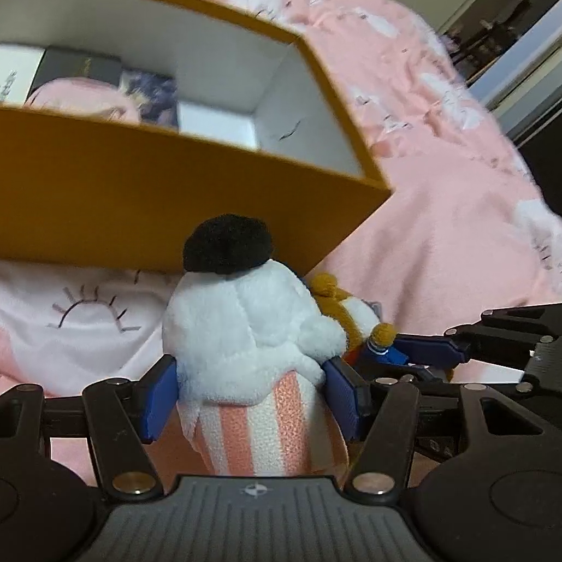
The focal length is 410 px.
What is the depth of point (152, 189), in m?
0.203
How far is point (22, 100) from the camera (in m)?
0.252
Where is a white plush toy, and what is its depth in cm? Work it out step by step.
Pixel: (248, 337)
Endpoints: (163, 345), (346, 345)
Size in pixels = 346 - 163 = 183 px
Actual size ≈ 6.8 cm
Distance from the camera = focal length · actual size / size in pixels = 410 · 6.8 / 183 = 15.2 cm
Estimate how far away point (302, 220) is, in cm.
25.6
